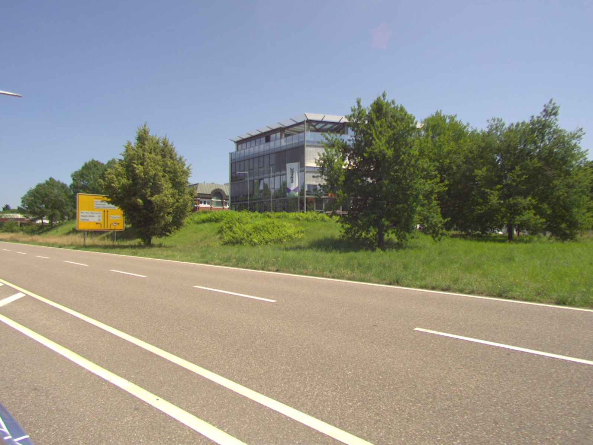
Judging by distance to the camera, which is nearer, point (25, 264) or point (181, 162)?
point (25, 264)

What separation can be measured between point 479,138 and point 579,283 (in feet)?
97.7

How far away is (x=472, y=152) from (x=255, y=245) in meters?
20.6

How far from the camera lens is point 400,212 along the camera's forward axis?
73.6 feet

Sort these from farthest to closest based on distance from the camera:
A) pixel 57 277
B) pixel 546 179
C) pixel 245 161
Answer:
1. pixel 245 161
2. pixel 546 179
3. pixel 57 277

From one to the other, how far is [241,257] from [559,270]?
12.5 meters

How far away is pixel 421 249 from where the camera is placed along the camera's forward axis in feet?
69.8

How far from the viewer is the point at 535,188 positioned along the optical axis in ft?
97.0

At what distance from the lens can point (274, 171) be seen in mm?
52336

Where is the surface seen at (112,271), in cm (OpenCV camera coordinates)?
(-695, 179, 1377)

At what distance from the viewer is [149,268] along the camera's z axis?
581 inches

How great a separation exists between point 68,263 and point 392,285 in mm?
15374

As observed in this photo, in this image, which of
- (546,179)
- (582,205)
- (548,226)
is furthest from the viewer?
(548,226)

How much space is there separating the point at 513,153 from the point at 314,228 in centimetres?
1724

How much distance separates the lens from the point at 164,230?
30221 mm

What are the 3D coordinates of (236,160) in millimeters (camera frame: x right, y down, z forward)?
(-9769, -9792, 59662)

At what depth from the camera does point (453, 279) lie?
9505 millimetres

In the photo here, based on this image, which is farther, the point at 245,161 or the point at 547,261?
the point at 245,161

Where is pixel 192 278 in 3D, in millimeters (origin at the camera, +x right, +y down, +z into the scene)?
(-3257, 1687, 11443)

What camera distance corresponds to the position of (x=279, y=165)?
169ft

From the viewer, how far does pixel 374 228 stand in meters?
21.8

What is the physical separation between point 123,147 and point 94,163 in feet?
114

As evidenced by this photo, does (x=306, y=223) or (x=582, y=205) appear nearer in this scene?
(x=582, y=205)
